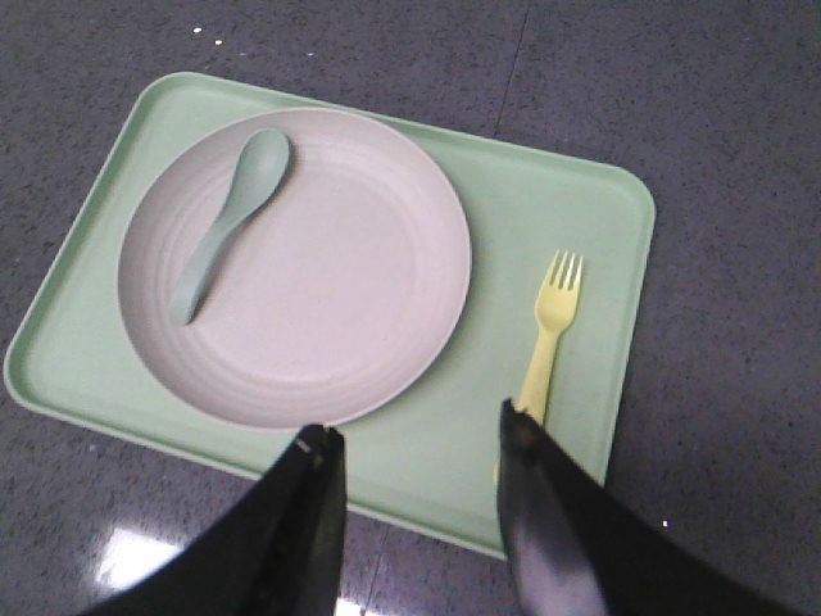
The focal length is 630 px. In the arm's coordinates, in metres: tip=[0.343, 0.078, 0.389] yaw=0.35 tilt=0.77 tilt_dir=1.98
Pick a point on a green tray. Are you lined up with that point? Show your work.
Green tray: at (423, 452)
Going straight down, the gripper lands at: (453, 536)
Gap right in the image ≈ -0.015 m
Gap up in the image ≈ 0.048 m
Image right, in the arm's axes = (cos(yaw), sin(yaw)) = (cos(0.35), sin(0.35)) = (0.939, 0.343)
Image up, in the arm's axes = (-sin(yaw), cos(yaw)) = (-0.343, 0.939)
Move = gap right · image right + gap up · image up = -0.015 · (0.939, 0.343) + 0.048 · (-0.343, 0.939) = (-0.031, 0.040) m
Target = tip + move = (0.343, 0.078) + (-0.031, 0.040) = (0.312, 0.118) m
Distance to move = √((-0.031)² + 0.040²) = 0.051 m
Lined up (within 0.02 m)? 0.051 ≥ 0.02, so no
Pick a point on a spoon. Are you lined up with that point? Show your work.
Spoon: at (263, 159)
Going straight down, the gripper lands at: (453, 536)
Gap right in the image ≈ -0.118 m
Gap up in the image ≈ 0.244 m
Image right, in the arm's axes = (cos(yaw), sin(yaw)) = (cos(0.35), sin(0.35)) = (0.939, 0.343)
Image up, in the arm's axes = (-sin(yaw), cos(yaw)) = (-0.343, 0.939)
Move = gap right · image right + gap up · image up = -0.118 · (0.939, 0.343) + 0.244 · (-0.343, 0.939) = (-0.194, 0.189) m
Target = tip + move = (0.343, 0.078) + (-0.194, 0.189) = (0.149, 0.267) m
Distance to move = √((-0.194)² + 0.189²) = 0.271 m
Lined up (within 0.02 m)? 0.271 ≥ 0.02, so no
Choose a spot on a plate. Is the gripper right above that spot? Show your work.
Plate: at (335, 300)
Going straight down, the gripper lands at: (453, 536)
Gap right in the image ≈ -0.070 m
Gap up in the image ≈ 0.146 m
Image right, in the arm's axes = (cos(yaw), sin(yaw)) = (cos(0.35), sin(0.35)) = (0.939, 0.343)
Image up, in the arm's axes = (-sin(yaw), cos(yaw)) = (-0.343, 0.939)
Move = gap right · image right + gap up · image up = -0.070 · (0.939, 0.343) + 0.146 · (-0.343, 0.939) = (-0.116, 0.113) m
Target = tip + move = (0.343, 0.078) + (-0.116, 0.113) = (0.227, 0.191) m
Distance to move = √((-0.116)² + 0.113²) = 0.162 m
Lined up (within 0.02 m)? 0.162 ≥ 0.02, so no
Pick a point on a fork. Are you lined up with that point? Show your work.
Fork: at (557, 300)
Going straight down, the gripper lands at: (453, 536)
Gap right in the image ≈ 0.073 m
Gap up in the image ≈ 0.139 m
Image right, in the arm's axes = (cos(yaw), sin(yaw)) = (cos(0.35), sin(0.35)) = (0.939, 0.343)
Image up, in the arm's axes = (-sin(yaw), cos(yaw)) = (-0.343, 0.939)
Move = gap right · image right + gap up · image up = 0.073 · (0.939, 0.343) + 0.139 · (-0.343, 0.939) = (0.021, 0.156) m
Target = tip + move = (0.343, 0.078) + (0.021, 0.156) = (0.364, 0.234) m
Distance to move = √(0.021² + 0.156²) = 0.157 m
Lined up (within 0.02 m)? 0.157 ≥ 0.02, so no
